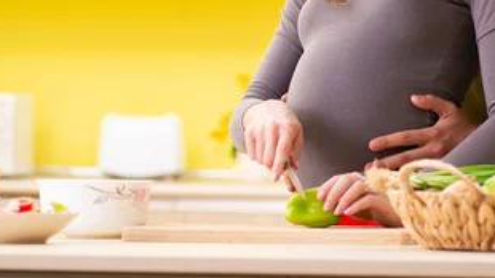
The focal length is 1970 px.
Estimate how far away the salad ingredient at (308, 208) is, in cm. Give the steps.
Endpoints: (284, 216), (338, 216)
Real size ≈ 6.8 cm
Size in the image = 338 − 284 = 54 px
Depth = focal length × real size / size in the image = 1970 × 6.8 / 54 = 248.1 cm
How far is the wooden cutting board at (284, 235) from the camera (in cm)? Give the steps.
Endpoints: (122, 233), (409, 236)
Real size ≈ 33.5 cm
Size in the image = √((409 − 122)² + (236 − 233)²) = 287 px
Depth = focal length × real size / size in the image = 1970 × 33.5 / 287 = 229.9 cm
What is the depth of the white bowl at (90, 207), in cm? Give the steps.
Endpoints: (40, 206), (148, 206)
Real size ≈ 13.1 cm
Size in the image = 148 − 40 = 108 px
Depth = focal length × real size / size in the image = 1970 × 13.1 / 108 = 239.0 cm
